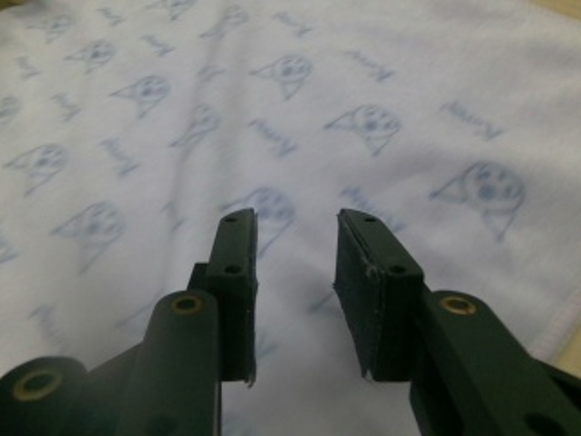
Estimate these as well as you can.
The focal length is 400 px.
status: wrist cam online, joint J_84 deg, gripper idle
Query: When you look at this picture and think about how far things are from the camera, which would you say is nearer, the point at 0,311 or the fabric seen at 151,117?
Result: Looks like the point at 0,311.
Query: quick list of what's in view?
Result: black gripper fingers, white cloth with blue print, bit of tan surface
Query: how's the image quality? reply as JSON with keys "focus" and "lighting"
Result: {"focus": "soft", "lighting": "dim"}
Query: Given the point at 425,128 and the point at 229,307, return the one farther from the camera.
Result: The point at 425,128 is the more distant one.
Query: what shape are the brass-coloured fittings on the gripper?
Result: round, ring-like
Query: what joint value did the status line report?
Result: J_84 deg
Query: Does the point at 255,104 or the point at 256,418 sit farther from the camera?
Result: Looks like the point at 255,104.
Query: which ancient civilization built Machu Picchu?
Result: the Inca
